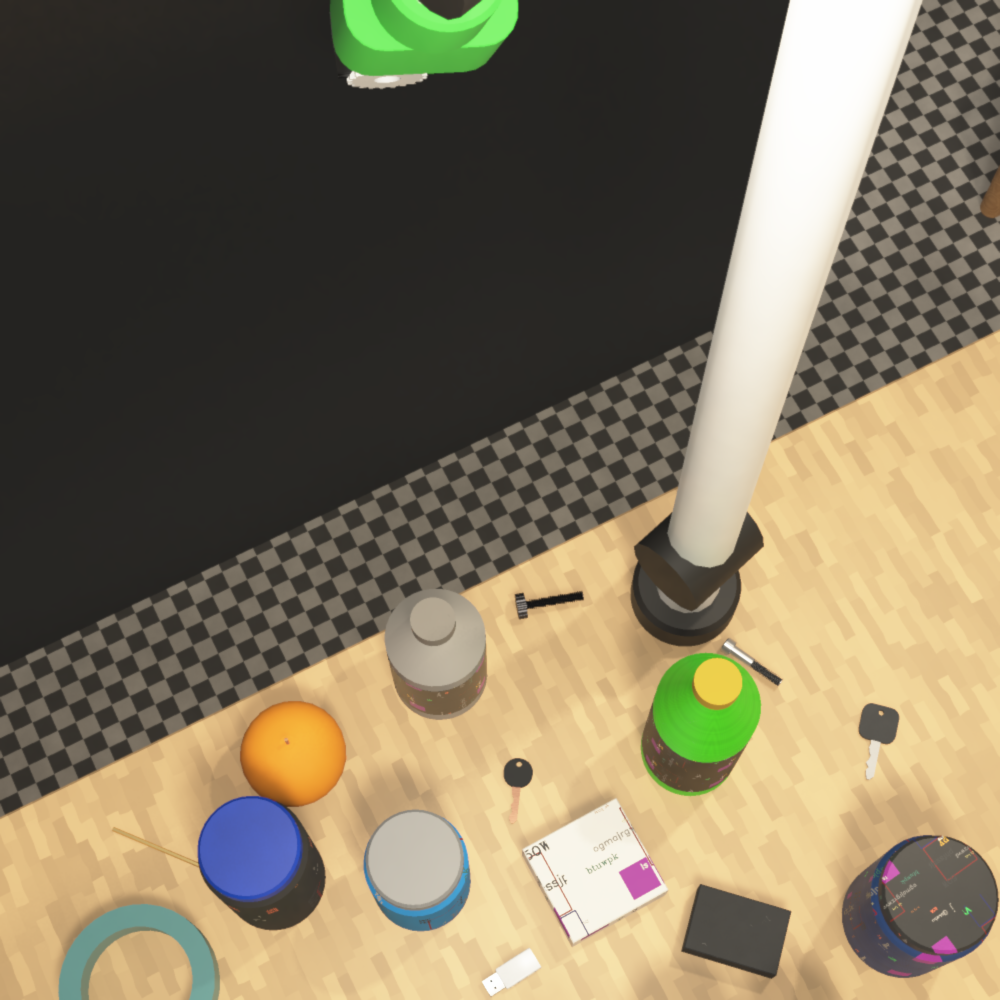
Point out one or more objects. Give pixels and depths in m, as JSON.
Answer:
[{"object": "bottle", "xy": [699, 723], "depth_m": 1.119}, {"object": "block", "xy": [736, 931], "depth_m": 1.203}]

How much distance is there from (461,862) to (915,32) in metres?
1.511

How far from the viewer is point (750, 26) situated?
151.5cm

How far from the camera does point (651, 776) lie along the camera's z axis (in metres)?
1.263

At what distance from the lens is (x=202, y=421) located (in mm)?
1675

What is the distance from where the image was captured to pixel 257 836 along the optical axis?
111.0 centimetres

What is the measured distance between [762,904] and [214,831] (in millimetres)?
381

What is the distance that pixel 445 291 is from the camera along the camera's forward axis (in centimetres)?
168.0

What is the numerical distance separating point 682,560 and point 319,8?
1.487 feet

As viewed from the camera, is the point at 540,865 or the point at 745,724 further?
the point at 540,865

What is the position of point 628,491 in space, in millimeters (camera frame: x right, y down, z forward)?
(150, -10, 2042)

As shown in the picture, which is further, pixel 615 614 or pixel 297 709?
pixel 615 614

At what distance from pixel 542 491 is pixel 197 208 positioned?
77.7cm

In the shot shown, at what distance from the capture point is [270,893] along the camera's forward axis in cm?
109.9

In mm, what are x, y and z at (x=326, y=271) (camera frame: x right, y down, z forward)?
(-152, -200, 1535)

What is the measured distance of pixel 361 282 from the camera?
1584 millimetres

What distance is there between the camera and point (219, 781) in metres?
1.266

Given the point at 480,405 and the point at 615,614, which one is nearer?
the point at 615,614
